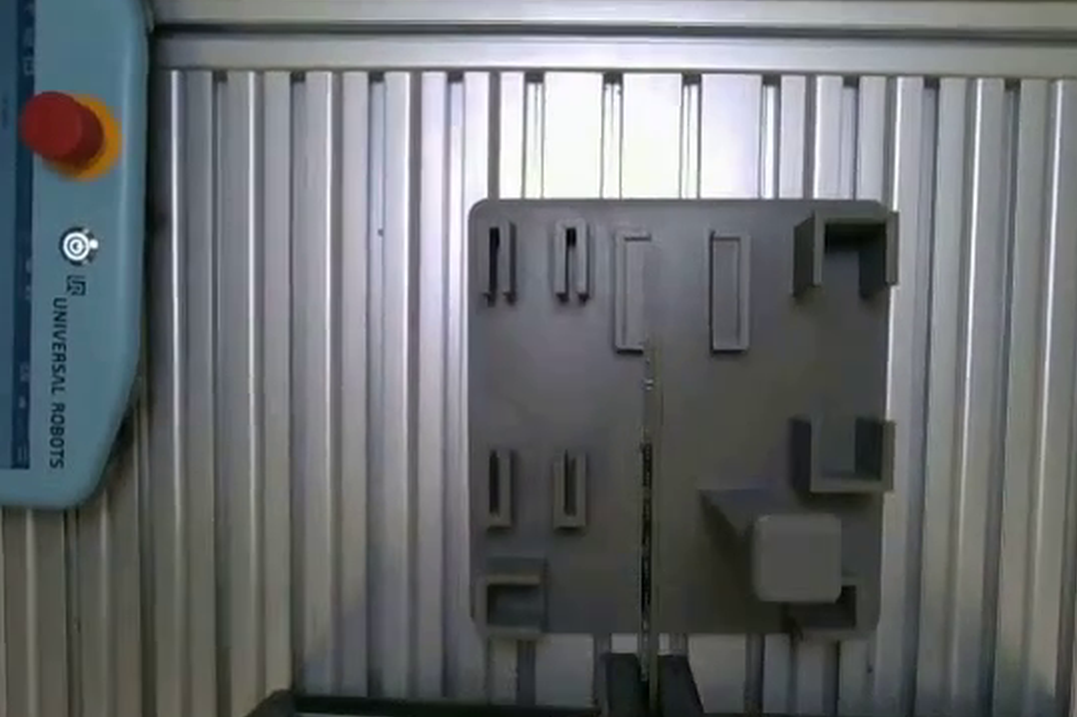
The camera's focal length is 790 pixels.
If each were laid down on its own shelf, which would need the longer shelf, the grey fixture plate seen at column 720, row 324 or the red button seen at column 58, row 126? Answer: the grey fixture plate
If the grey fixture plate seen at column 720, row 324 were used as a stand-in for the size of the red button seen at column 58, row 126, would that underestimate or overestimate the size of the red button seen at column 58, row 126? Answer: overestimate
Pushing it away from the image centre, which direction does the red button seen at column 58, row 126 go: right or left? Answer: left
